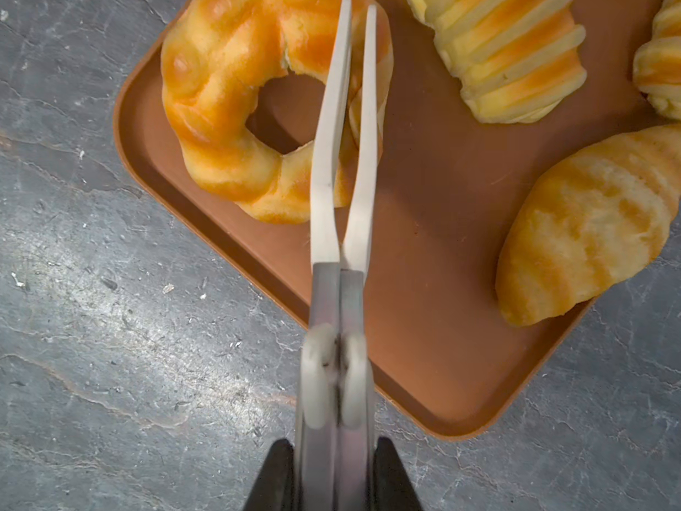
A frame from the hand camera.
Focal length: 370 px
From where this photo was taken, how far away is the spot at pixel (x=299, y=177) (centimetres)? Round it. 17 centimetres
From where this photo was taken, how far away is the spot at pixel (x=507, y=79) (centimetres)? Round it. 18 centimetres
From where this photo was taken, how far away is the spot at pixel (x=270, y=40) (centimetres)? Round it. 15 centimetres
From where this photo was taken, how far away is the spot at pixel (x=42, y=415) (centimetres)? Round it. 20 centimetres
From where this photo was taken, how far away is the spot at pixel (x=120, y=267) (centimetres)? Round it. 20 centimetres
